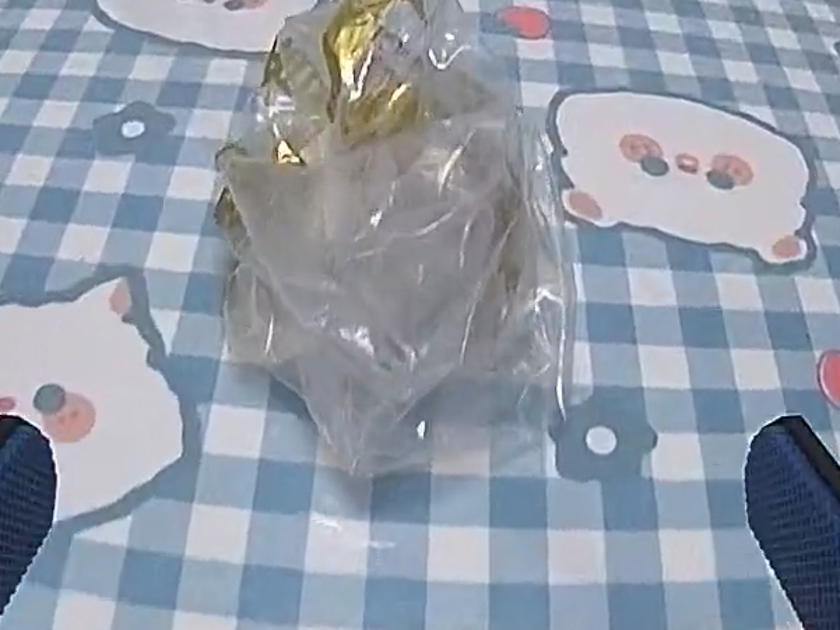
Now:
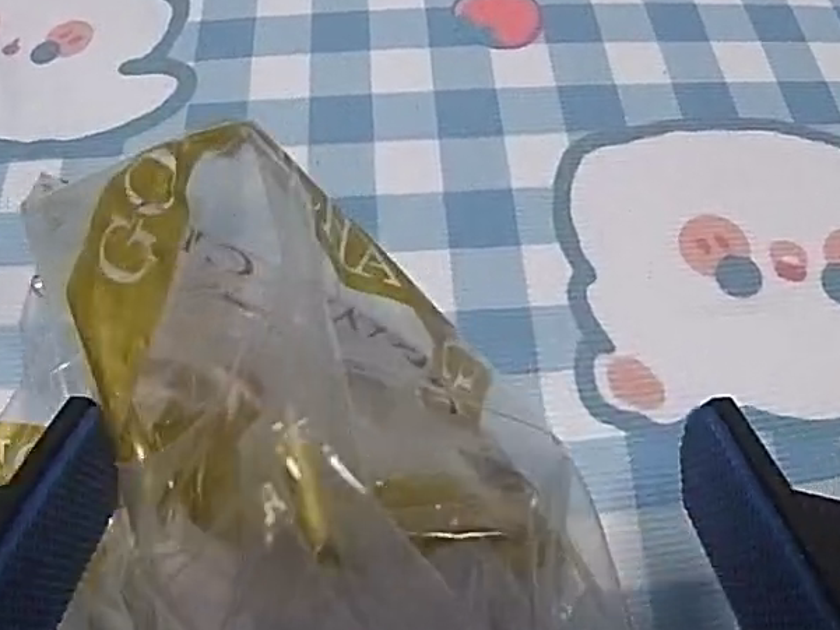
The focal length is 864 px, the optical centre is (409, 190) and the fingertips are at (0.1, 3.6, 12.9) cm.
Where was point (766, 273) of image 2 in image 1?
[672, 166]
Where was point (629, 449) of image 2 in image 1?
[579, 234]
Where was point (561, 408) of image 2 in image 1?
[541, 210]
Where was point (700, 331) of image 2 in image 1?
[628, 187]
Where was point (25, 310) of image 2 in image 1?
[222, 131]
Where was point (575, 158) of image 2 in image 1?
[561, 97]
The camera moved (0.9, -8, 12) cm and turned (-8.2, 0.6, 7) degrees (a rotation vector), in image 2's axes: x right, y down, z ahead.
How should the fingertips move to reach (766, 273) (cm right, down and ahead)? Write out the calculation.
In image 1: (672, 166)
Lens distortion: noticeable, but triangulation still works here
Without the rotation = (672, 166) rotated by (8.2, -0.6, -7) degrees = (654, 9)
Shift in y = 9 - 273 = -264 px
Pixels from centre = 9 - 190 = -181 px
Depth = (focal length · move down - pixels from centre · move ahead) / shift = (864 · (-8) - (-181) · 12) / (-264) = (-6912 - (-2172)) / (-264) = -4740 / (-264) = 18.0 cm
Right of the camera ≈ 7.9 cm
Down from the camera ≈ 1.8 cm
From the fingertips = (right, down, depth) - fingertips = (7.9, 1.8, 18.0) - (0.1, 3.6, 12.9) = (7.8, -1.8, 5.1) cm
Between the fingers? no
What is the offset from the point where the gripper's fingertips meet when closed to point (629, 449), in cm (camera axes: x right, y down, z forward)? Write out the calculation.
In image 1: (579, 234)
Lens distortion: noticeable, but triangulation still works here
Without the rotation = (579, 234) rotated by (8.2, -0.6, -7) degrees = (567, 90)
Shift in y = 90 - 449 = -359 px
Pixels from centre = 90 - 190 = -100 px
Depth = (focal length · move down - pixels from centre · move ahead) / shift = (864 · (-8) - (-100) · 12) / (-359) = (-6912 - (-1200)) / (-359) = -5712 / (-359) = 15.9 cm
Right of the camera ≈ 4.3 cm
Down from the camera ≈ 5.0 cm
From the fingertips = (right, down, depth) - fingertips = (4.3, 5.0, 15.9) - (0.1, 3.6, 12.9) = (4.2, 1.4, 3.0) cm
Between the fingers? no
